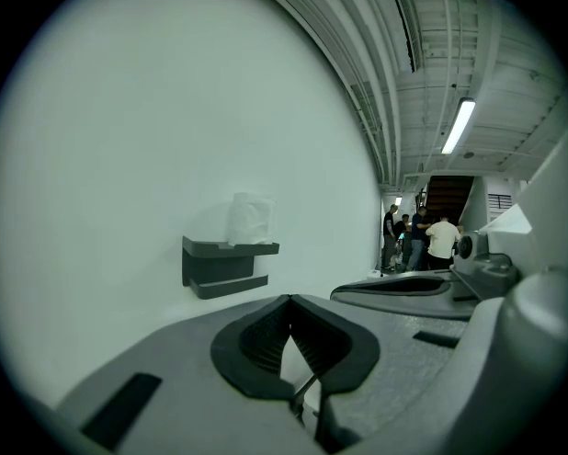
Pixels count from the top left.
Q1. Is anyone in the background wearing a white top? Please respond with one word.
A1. Yes

Q2. Could you estimate how far the point at column 250, row 219 is from the camera? I need it in cm. A rough figure will do. Answer in a sentence.
A2. Looking through the camera, the point at column 250, row 219 is about 24 centimeters away.

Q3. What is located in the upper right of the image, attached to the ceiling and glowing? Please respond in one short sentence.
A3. It is a long, lit ceiling light.

Q4. What distance is the point at column 178, row 124 from the camera at? I need it in cm. A rough figure will do. Answer in a sentence.
A4. Along the camera's viewing axis, the point at column 178, row 124 is 19 centimeters out.

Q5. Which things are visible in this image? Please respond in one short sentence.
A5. The image shows a gripper, a pale wall with a dark bracket holding a whitish item, a group of people, and a ceiling with a light.

